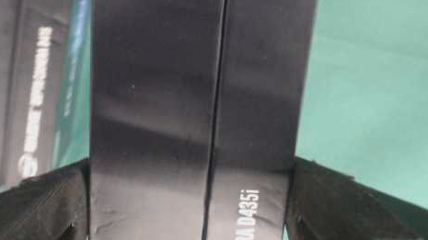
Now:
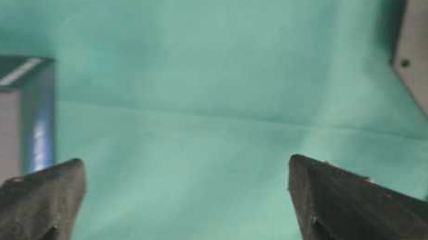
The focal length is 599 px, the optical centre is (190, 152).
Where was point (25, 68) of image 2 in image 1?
out of view
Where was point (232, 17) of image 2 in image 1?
out of view
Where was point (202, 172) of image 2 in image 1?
[385, 116]
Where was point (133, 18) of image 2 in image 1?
out of view
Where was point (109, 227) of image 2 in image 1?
hidden
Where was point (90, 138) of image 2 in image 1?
hidden
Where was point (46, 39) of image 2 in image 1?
out of view
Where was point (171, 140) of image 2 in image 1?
[359, 76]
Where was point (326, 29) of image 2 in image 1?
out of view
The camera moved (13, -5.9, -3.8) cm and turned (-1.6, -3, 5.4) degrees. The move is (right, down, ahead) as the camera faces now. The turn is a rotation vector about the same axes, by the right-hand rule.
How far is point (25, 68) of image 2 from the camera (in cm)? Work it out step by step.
Match in image 1: out of view, so can't triangulate
Depth by eye: about 34.7 cm
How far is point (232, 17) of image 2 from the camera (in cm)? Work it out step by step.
Match in image 1: out of view, so can't triangulate
Depth by eye: about 37.5 cm
